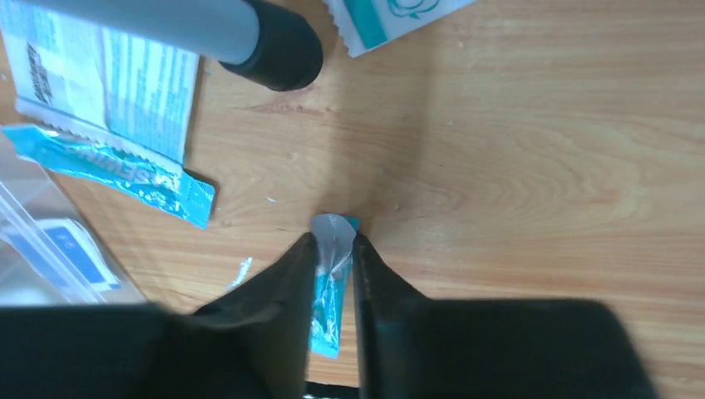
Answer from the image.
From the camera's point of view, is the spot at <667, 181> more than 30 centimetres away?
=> Nope
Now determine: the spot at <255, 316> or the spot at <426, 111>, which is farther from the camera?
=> The spot at <426, 111> sits farther back.
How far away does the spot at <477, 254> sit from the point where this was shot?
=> Its depth is about 14.5 centimetres.
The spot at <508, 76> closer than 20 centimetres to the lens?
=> Yep
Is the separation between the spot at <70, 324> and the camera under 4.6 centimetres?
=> Yep
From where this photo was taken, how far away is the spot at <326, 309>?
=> I'd say 15.9 centimetres.
